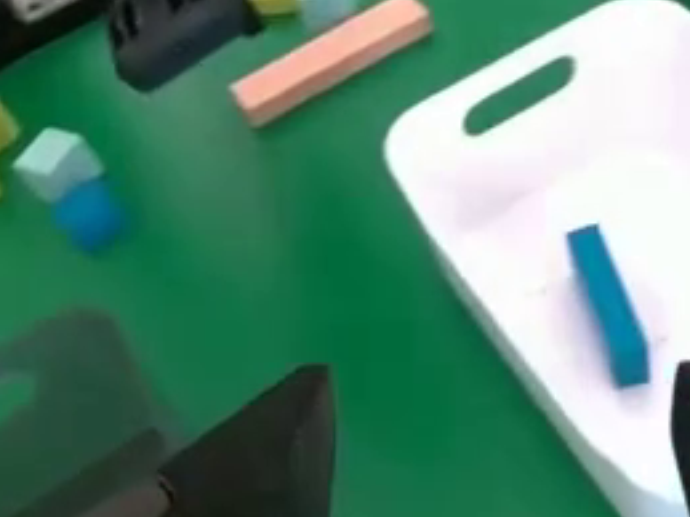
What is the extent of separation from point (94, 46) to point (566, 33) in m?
0.351

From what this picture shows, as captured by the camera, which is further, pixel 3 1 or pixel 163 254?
pixel 3 1

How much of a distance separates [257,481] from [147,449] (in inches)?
12.63

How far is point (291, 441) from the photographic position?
81 mm

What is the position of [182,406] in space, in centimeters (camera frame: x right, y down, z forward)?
(-7.1, 6.6, 39.1)

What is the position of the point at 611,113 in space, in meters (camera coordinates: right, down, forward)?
(0.121, -0.066, 0.381)

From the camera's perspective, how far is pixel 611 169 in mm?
394

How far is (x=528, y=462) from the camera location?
327mm

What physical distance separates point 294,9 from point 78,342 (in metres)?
0.288

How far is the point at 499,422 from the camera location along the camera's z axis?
0.340 m

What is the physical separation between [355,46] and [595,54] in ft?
0.548

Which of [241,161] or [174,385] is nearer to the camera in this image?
[174,385]

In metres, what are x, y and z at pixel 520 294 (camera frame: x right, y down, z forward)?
(0.077, 0.016, 0.369)

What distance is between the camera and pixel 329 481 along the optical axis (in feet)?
0.322

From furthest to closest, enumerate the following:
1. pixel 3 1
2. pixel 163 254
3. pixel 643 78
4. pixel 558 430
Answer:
pixel 3 1 > pixel 163 254 > pixel 643 78 > pixel 558 430

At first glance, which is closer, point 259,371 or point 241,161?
point 259,371

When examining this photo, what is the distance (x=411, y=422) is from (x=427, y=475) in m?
0.025

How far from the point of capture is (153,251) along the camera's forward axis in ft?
1.491

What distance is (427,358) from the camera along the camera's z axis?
368 millimetres

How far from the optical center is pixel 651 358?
33.4cm

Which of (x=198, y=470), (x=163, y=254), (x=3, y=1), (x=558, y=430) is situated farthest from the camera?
(x=3, y=1)

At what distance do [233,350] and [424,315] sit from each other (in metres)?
0.090

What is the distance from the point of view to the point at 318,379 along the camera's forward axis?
3.89 inches
